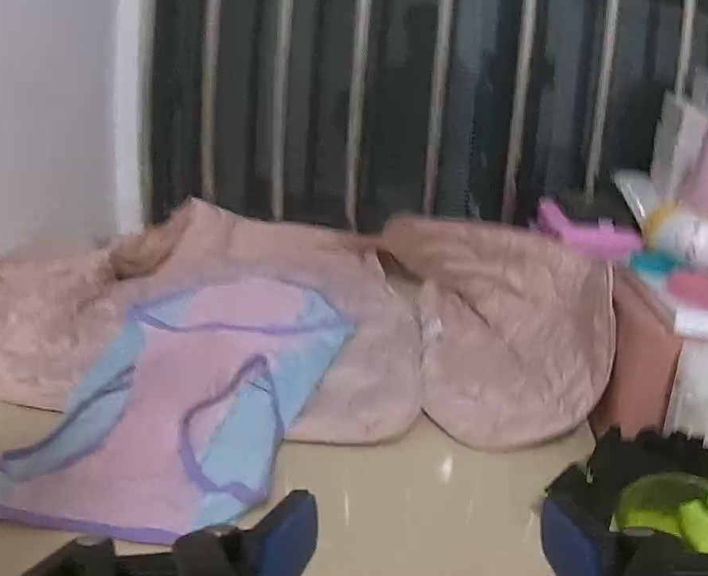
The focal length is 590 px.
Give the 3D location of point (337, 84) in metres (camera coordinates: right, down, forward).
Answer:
(-0.035, -0.353, 0.983)

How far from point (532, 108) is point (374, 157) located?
0.28 meters

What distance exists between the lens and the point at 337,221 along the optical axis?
3.437 feet

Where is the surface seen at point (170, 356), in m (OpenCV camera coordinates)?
(-0.208, 0.072, 0.641)

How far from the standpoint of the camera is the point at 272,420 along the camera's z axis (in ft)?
1.69

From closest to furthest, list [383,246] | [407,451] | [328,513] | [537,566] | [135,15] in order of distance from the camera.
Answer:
1. [537,566]
2. [328,513]
3. [407,451]
4. [383,246]
5. [135,15]

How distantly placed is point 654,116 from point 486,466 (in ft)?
2.34

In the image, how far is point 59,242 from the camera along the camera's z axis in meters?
1.01

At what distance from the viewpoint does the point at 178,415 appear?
1.740 ft

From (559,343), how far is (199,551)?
562 millimetres

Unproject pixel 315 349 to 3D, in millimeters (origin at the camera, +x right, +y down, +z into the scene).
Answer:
(-43, 67, 657)

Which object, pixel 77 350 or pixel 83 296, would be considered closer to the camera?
pixel 77 350

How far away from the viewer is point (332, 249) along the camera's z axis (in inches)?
39.07

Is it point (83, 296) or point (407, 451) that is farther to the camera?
point (83, 296)

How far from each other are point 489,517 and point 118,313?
1.836 feet

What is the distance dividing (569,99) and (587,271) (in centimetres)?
42.3

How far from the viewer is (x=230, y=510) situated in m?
0.40

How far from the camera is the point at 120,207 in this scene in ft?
3.91

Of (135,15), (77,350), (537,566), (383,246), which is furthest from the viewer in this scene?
(135,15)

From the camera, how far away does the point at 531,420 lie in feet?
1.70

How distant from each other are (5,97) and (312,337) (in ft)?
2.17

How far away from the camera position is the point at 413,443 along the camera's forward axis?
505 mm

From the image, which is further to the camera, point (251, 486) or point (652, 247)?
point (652, 247)
